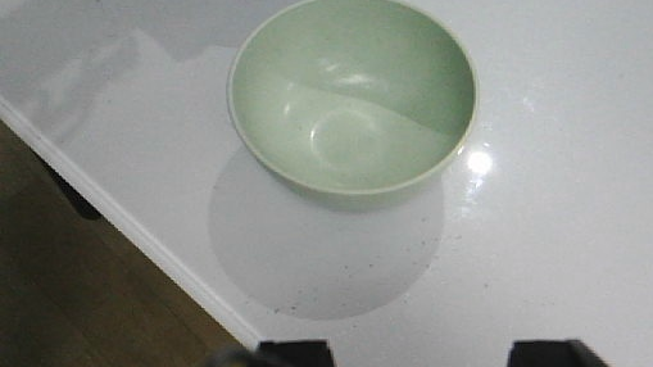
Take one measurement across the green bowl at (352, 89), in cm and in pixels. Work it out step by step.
Real span: about 12.8 cm
Edge pixels: (228, 96), (475, 96)
Span in pixels = 475 - 228 = 247 px
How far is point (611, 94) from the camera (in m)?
0.426
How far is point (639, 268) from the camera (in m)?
0.369
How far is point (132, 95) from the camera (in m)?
0.398
